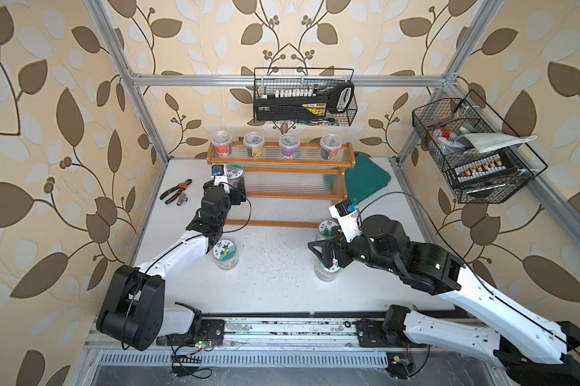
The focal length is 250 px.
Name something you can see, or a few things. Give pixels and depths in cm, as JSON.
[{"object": "black yellow tool in basket", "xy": [312, 105], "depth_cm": 82.6}, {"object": "green plastic tool case", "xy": [363, 181], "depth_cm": 76.8}, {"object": "orange black pliers", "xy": [178, 191], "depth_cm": 109.8}]
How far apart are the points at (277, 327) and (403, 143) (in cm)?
98.3
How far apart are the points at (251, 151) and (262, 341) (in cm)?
58.9
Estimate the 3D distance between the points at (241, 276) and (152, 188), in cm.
62.6
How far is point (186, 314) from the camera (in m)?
0.62
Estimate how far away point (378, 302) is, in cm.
82.3
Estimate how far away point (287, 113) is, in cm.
86.2
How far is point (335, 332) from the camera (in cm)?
76.1
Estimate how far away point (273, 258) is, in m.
0.91
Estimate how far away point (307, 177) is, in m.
1.18
